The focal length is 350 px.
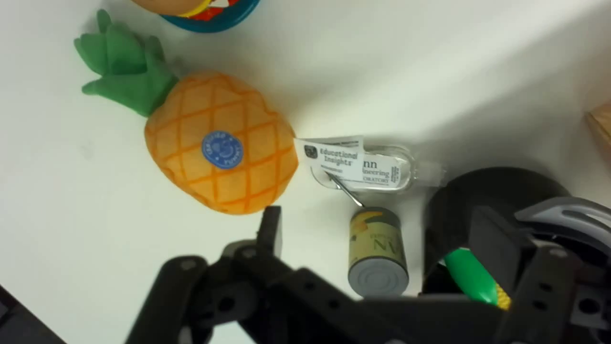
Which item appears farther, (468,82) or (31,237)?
(31,237)

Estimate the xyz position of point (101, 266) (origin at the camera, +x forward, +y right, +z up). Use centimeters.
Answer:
(39.0, -22.7, -10.4)

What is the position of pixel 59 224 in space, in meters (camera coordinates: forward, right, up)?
(0.364, -0.256, -0.053)

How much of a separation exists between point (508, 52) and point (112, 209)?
36.0 centimetres

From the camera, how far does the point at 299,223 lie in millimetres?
321

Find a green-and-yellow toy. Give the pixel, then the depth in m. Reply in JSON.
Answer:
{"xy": [472, 277], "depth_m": 0.255}

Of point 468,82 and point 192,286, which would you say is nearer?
point 192,286

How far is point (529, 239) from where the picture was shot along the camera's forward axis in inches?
5.02

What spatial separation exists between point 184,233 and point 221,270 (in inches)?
10.00

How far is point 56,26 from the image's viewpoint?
10.18 inches

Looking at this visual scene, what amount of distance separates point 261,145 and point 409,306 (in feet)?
0.443

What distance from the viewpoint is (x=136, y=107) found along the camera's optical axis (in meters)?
0.225

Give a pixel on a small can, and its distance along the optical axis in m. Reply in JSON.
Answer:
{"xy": [376, 248], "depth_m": 0.254}

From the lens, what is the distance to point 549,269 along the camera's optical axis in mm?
101

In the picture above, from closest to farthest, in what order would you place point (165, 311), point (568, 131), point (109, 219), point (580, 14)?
point (165, 311), point (580, 14), point (568, 131), point (109, 219)

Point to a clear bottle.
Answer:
(382, 166)

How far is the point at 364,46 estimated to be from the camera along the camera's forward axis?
0.236m

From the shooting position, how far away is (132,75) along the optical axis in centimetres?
22.3

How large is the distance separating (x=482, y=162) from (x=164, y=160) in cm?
22.6

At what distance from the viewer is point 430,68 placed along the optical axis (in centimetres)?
23.8
